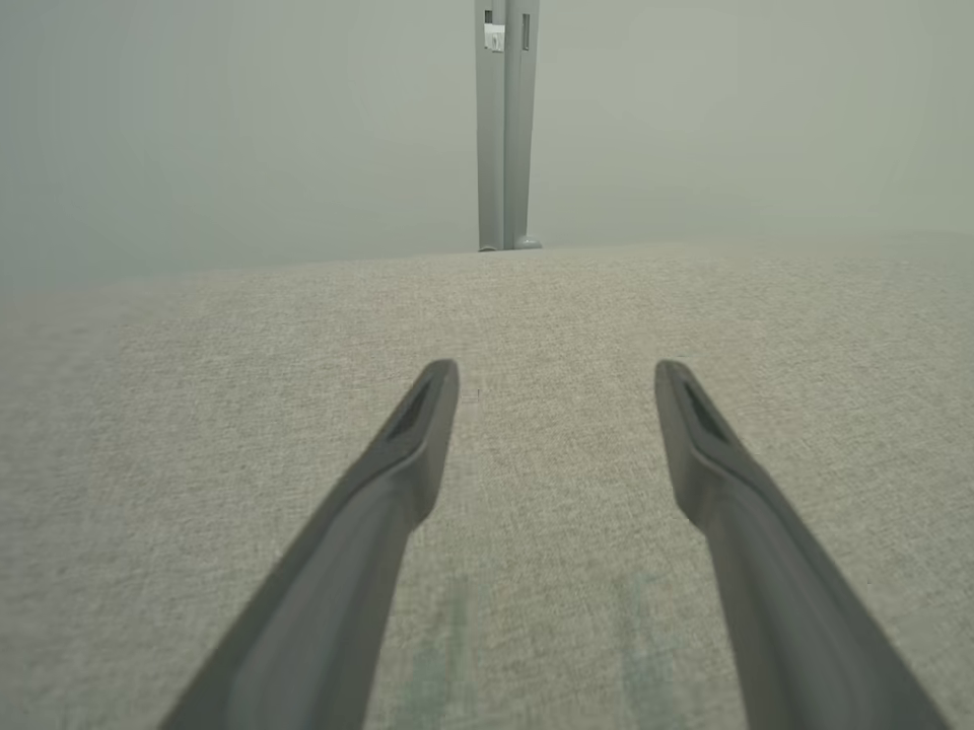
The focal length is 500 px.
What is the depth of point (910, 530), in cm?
16.5
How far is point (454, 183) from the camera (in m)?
0.609
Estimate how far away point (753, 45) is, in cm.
62.4
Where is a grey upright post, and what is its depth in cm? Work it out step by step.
Position in the image: (494, 122)
Edges: (476, 125), (533, 125)
Size in the image = 533 - 476 = 57 px
Actual size ≈ 7.0 cm
Depth = focal length × actual size / size in the image = 500 × 7.0 / 57 = 61.4 cm
